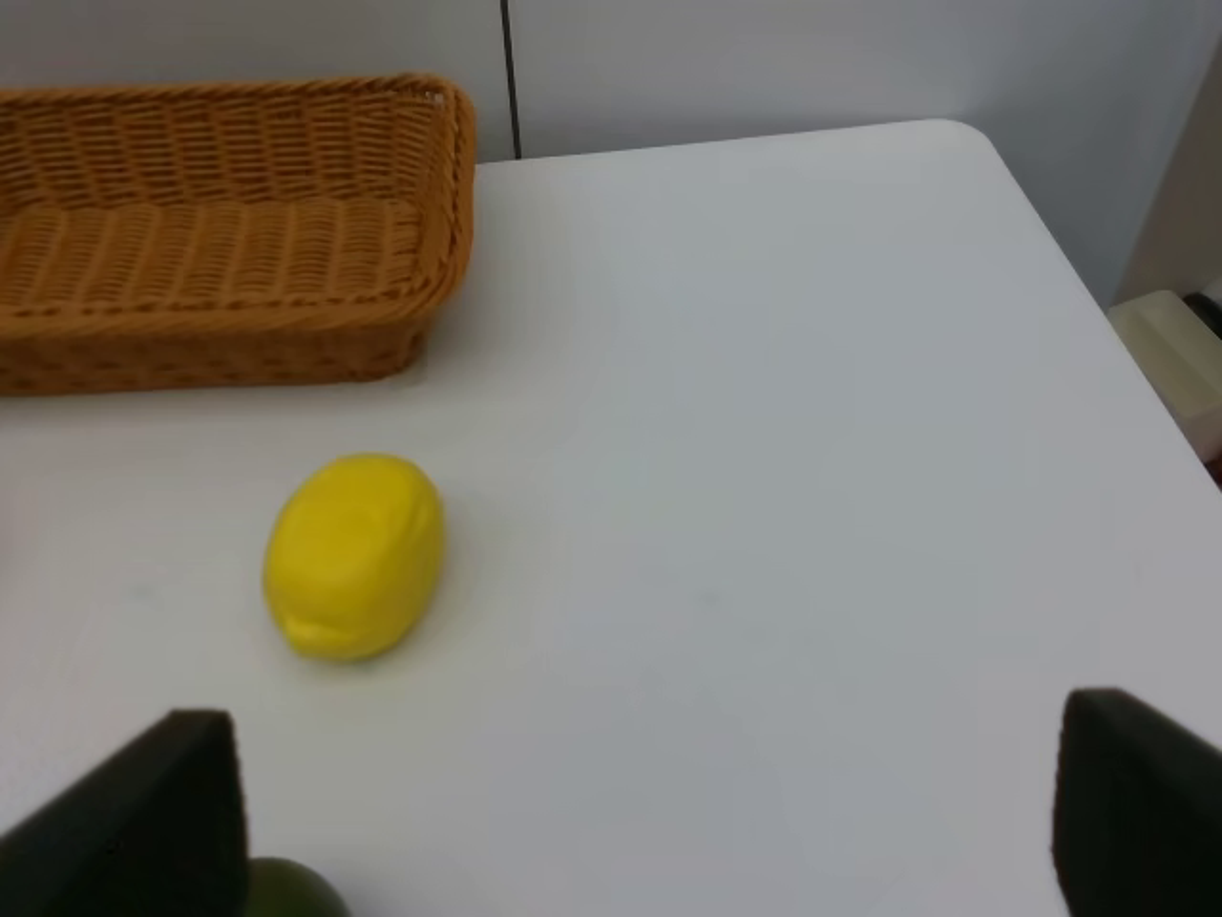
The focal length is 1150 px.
> When the lemon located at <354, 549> is moved over to the tan basket located at <210, 234>, does it end up farther from the camera or closer to it?
Farther
> In the photo, compared with the tan basket located at <210, 234>, is the lemon down or up?
Down
> Would the gripper, opening to 8.7 cm, be wide enough for the lemon? True or false?
True
